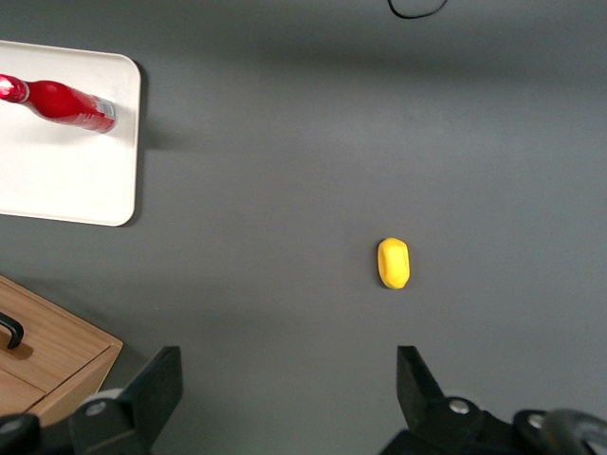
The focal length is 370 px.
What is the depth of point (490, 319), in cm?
62.4
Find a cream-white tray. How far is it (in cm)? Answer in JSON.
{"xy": [56, 180], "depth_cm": 58.7}
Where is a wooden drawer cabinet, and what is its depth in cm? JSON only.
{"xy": [47, 365], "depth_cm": 49.5}
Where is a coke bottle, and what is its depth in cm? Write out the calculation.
Location: (58, 103)
Opposite edges: (50, 121), (62, 84)
Apparent size = √((62 − 50)² + (121 − 84)²) = 39 px
True size ≈ 4.9 cm
Depth = focal length × true size ÷ apparent size = 370 × 4.9 ÷ 39 = 46.5 cm
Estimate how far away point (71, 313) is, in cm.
61.7
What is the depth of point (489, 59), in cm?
56.9
